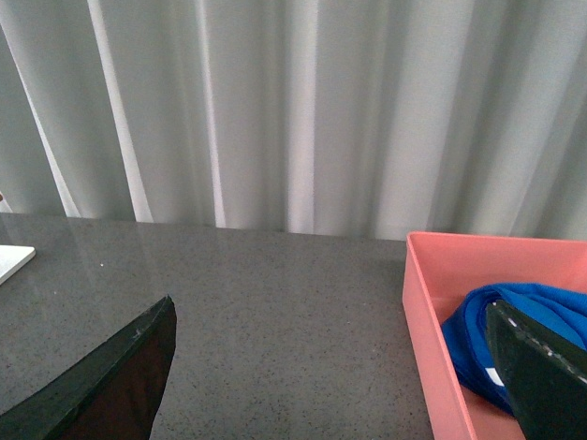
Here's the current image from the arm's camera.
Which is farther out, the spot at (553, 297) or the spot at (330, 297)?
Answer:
spot at (330, 297)
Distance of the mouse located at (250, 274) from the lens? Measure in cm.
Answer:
no mouse in view
